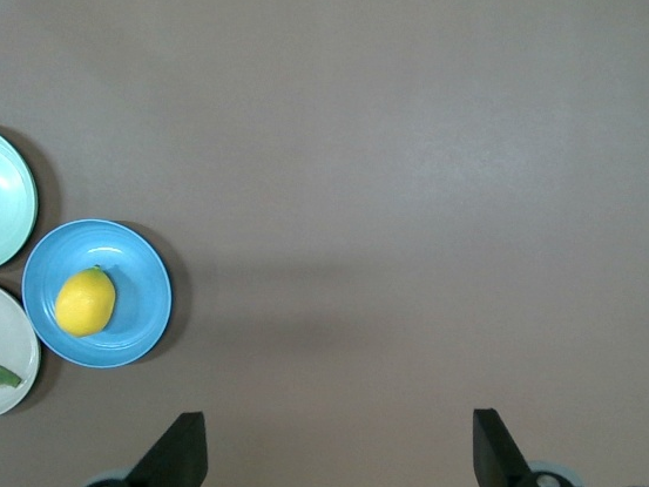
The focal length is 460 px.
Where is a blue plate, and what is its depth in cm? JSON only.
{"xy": [82, 243], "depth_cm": 59.2}
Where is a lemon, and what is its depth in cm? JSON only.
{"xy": [85, 301], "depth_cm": 55.2}
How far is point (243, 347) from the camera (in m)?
0.614
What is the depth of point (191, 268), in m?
0.603
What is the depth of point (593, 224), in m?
0.580
